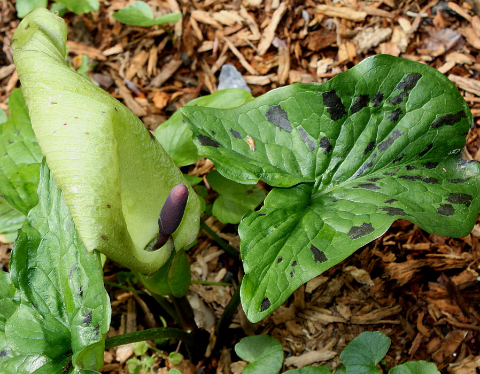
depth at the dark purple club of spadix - 12 in.
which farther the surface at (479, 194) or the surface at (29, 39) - The surface at (479, 194).
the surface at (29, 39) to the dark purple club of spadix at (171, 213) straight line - 4 in.
